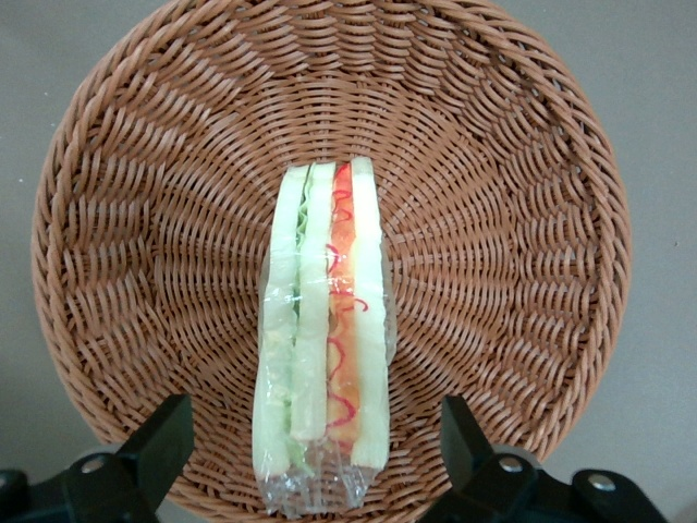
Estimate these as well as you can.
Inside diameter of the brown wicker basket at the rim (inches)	10.7 inches
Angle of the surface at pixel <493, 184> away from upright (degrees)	83 deg
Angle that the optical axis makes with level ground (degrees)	83 deg
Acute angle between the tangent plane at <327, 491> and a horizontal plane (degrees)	10 deg
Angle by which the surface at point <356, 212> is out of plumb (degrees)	48 deg
